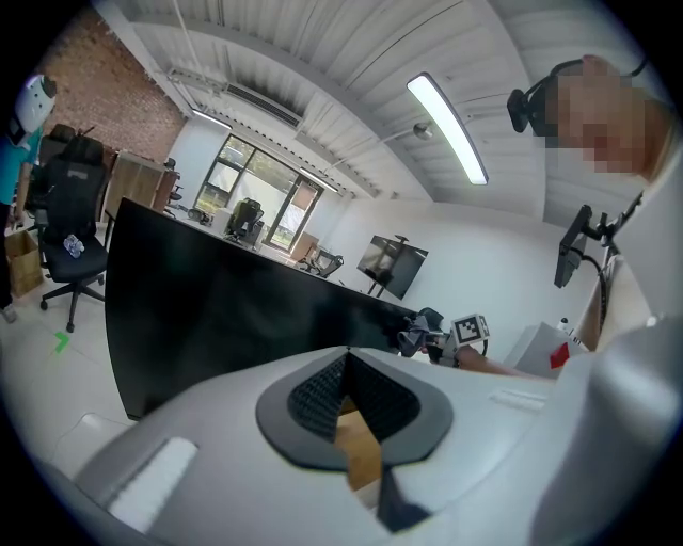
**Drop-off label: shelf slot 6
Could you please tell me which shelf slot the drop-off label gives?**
The drop-off label gives shelf slot 6.

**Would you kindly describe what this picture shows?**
A wide-angle view of an office or lab space with a large dark panel, desk chairs, screens, windows, and a person with a blurred face wearing head-mounted gear.

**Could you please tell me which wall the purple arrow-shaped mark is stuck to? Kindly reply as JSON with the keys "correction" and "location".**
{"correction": "The arrow-shaped mark is green, not purple, and it is not on a wall.", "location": "on the floor"}

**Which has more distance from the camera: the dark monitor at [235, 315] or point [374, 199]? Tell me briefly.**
Point [374, 199] is farther.

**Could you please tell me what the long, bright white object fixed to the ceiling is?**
It is a ceiling light.

